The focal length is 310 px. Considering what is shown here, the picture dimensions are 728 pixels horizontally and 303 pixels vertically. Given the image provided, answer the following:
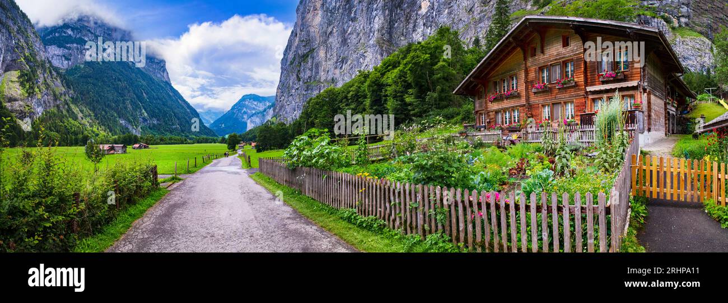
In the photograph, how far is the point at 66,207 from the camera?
6453 millimetres

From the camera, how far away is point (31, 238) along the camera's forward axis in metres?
5.21

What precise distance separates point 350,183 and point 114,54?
13530 millimetres

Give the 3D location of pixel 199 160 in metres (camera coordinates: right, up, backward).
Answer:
(-22.62, -1.27, -42.56)

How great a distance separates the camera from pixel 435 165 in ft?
22.4

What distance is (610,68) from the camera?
69.3 feet

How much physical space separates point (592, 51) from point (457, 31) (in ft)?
139

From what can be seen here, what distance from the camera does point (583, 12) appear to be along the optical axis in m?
53.2

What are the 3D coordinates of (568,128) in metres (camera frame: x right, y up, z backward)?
(10.87, 1.21, -16.53)

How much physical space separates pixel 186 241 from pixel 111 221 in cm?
327

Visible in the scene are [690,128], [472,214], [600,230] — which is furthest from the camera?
[690,128]

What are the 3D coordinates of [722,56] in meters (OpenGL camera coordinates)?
(54.45, 14.35, -47.19)

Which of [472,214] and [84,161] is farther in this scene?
[84,161]

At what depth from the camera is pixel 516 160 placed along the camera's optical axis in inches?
482

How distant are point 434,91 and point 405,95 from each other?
5.53 m

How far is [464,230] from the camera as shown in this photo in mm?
5949

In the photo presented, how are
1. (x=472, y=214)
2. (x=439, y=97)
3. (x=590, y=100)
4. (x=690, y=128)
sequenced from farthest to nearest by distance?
(x=439, y=97), (x=690, y=128), (x=590, y=100), (x=472, y=214)

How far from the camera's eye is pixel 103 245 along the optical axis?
7043mm

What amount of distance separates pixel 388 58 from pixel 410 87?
16068 millimetres

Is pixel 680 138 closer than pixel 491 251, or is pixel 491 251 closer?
pixel 491 251

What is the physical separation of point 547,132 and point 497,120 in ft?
50.9

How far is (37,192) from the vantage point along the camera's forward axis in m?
5.75
